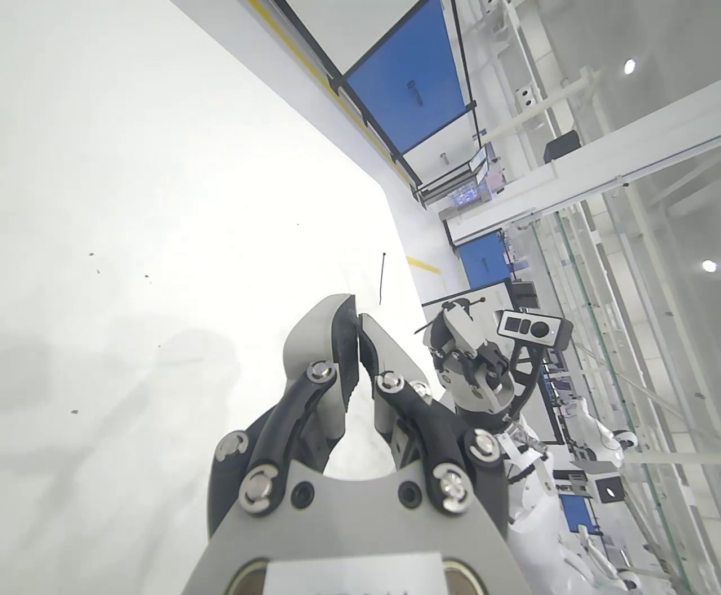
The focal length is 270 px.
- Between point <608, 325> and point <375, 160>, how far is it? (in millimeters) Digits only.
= 3957
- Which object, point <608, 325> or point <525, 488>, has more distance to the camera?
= point <608, 325>
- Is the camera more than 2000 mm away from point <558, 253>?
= yep
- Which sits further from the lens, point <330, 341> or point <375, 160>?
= point <375, 160>
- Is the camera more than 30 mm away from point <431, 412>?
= yep
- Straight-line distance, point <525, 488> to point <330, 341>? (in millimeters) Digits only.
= 315
